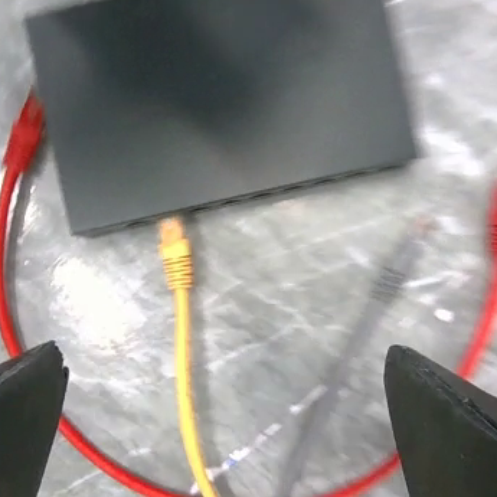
Zoomed in at the bottom of this image and scrolling up, which of the switch or the yellow plug comes into view first? the yellow plug
If y coordinates were measured upward from the bottom edge of the photo, which of the switch or the yellow plug would have the larger y? the switch
